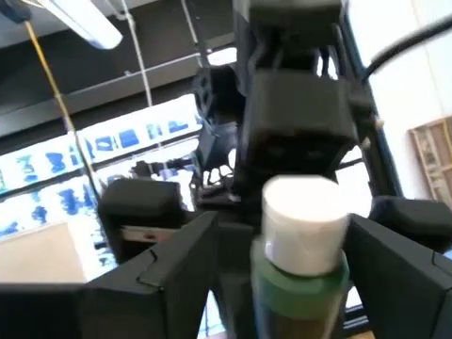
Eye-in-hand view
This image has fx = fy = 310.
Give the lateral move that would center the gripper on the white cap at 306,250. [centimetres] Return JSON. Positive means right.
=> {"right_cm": 0.6}
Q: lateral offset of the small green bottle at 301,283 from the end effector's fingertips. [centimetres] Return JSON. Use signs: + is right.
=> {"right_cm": 0.5}
